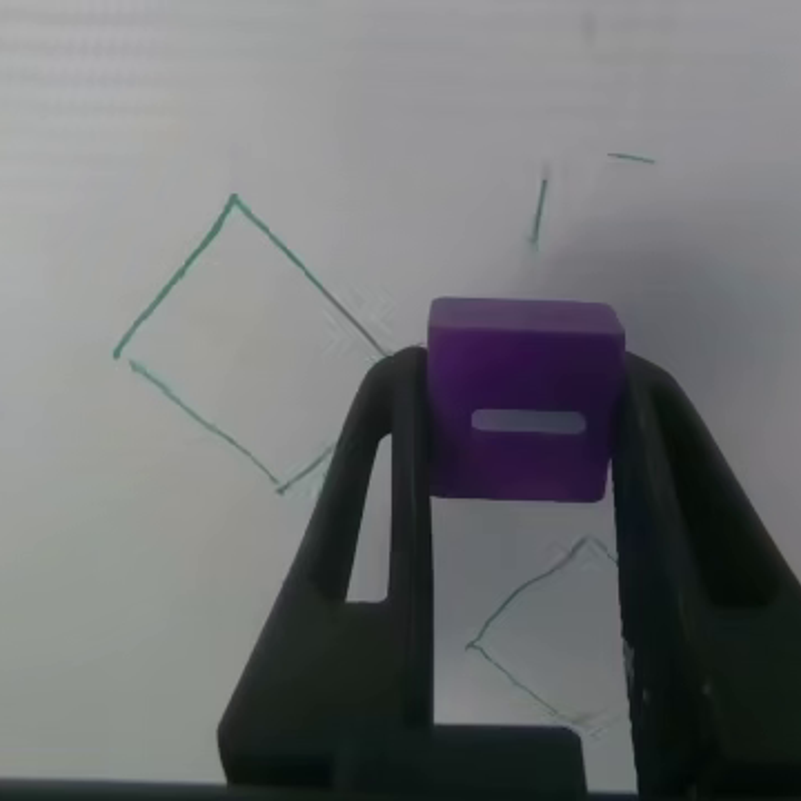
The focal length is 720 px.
the purple block observed depth ... 10.8 cm.
the purple block breadth ... 2.8 cm.
